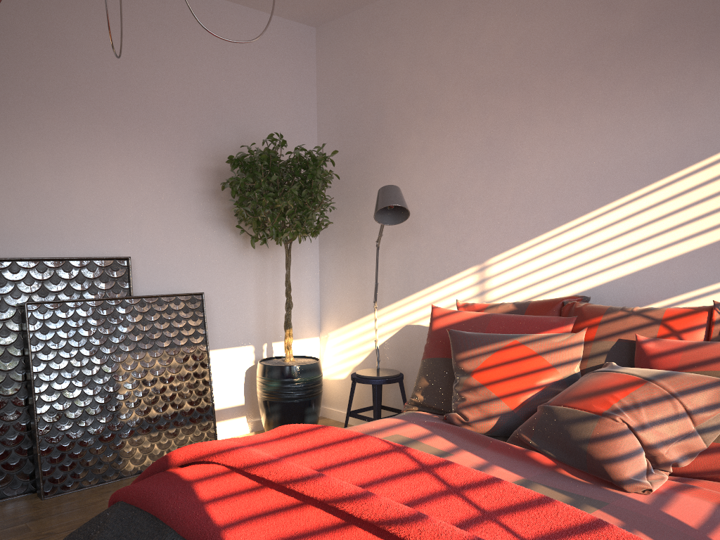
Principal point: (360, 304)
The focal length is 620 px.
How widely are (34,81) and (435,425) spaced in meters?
2.78

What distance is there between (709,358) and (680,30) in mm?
1526

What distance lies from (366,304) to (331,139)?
4.08 feet

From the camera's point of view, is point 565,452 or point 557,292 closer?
point 565,452

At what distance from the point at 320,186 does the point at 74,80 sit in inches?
59.9

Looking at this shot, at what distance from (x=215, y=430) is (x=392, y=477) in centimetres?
231

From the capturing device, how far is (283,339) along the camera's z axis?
4.54 meters

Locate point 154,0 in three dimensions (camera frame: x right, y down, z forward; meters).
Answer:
(-1.24, -1.83, 3.76)

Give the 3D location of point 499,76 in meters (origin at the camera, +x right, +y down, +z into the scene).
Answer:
(0.78, -1.27, 3.47)

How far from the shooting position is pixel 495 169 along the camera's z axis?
3527mm

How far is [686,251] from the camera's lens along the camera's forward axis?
2810 millimetres

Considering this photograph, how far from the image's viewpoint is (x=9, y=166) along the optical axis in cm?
328

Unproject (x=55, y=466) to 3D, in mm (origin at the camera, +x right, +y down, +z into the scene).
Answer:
(-1590, 848, 3255)

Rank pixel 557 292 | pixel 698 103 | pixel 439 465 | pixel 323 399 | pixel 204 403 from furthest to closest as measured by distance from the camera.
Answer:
pixel 323 399
pixel 204 403
pixel 557 292
pixel 698 103
pixel 439 465

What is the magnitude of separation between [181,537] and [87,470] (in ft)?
6.25

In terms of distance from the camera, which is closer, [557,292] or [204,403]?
[557,292]

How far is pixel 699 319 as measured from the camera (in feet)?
8.41

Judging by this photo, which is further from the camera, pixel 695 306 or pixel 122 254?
pixel 122 254

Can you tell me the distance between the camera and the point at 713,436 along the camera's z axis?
6.61ft

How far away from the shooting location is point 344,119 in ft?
14.5

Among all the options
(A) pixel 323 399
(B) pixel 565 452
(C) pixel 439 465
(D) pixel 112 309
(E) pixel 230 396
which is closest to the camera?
(C) pixel 439 465

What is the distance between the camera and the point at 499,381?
2.59 meters

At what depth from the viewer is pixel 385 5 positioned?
407 centimetres
